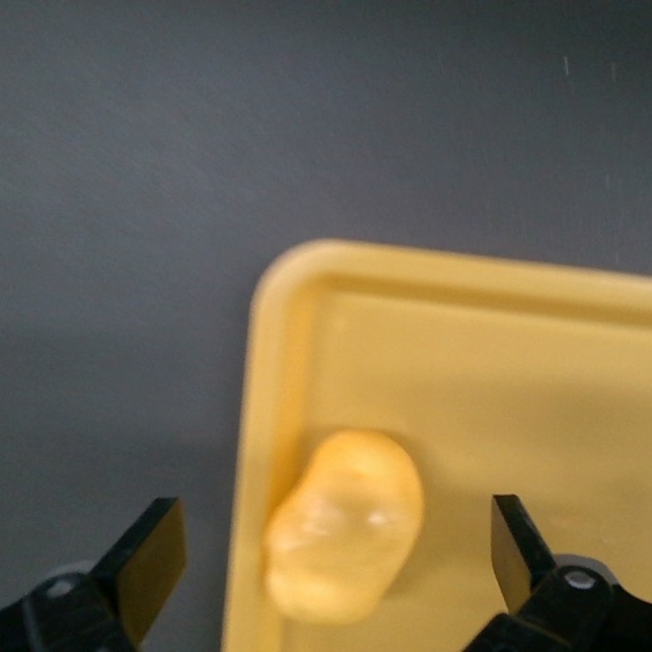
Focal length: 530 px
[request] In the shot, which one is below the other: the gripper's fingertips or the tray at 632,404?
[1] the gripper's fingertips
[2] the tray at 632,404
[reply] [1]
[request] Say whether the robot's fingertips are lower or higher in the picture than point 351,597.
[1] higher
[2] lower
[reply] [1]
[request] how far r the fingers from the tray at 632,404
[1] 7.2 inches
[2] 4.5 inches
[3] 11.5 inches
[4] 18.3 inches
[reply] [1]
